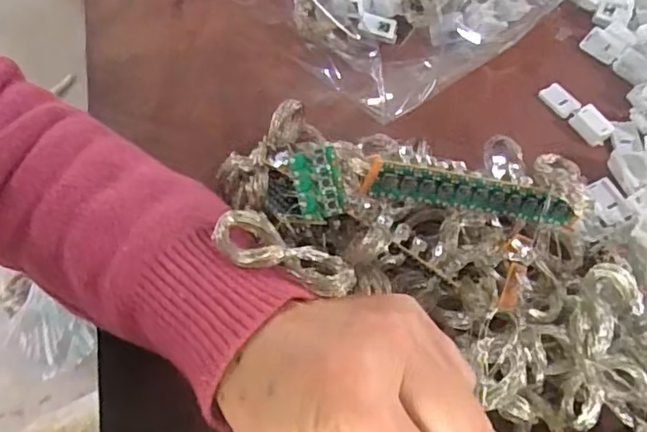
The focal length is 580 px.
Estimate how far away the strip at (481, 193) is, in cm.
28.6
